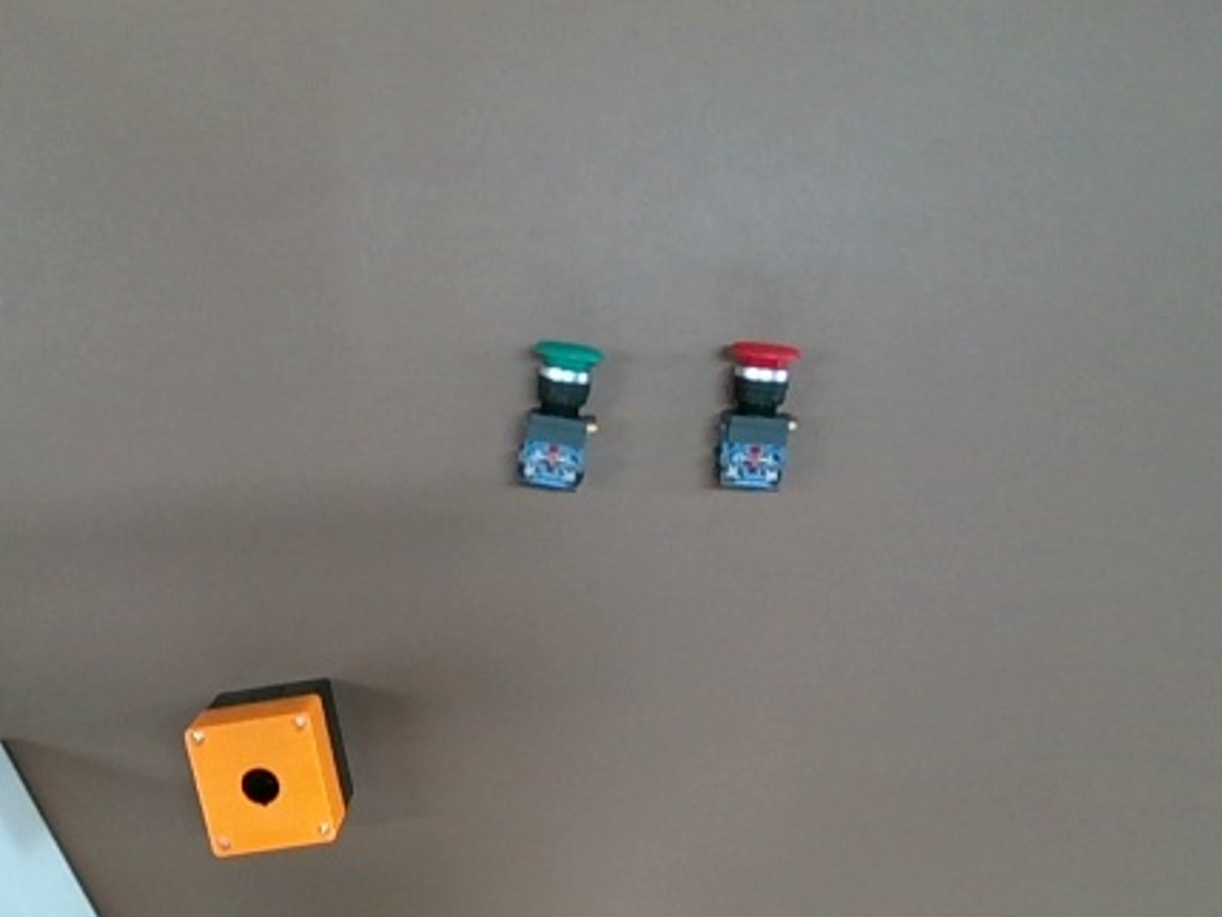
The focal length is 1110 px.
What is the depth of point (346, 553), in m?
0.649
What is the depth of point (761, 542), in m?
0.639
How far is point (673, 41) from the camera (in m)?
0.581
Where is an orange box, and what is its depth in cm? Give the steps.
Position in the image: (266, 753)
Endpoints: (197, 780), (343, 758)
Span in the image = sqrt((343 - 197)^2 + (780 - 758)^2) = 148 px
Actual span ≈ 8.3 cm
Distance from the camera = focal length * actual span / span in the image = 1110 * 8.3 / 148 = 62.2 cm
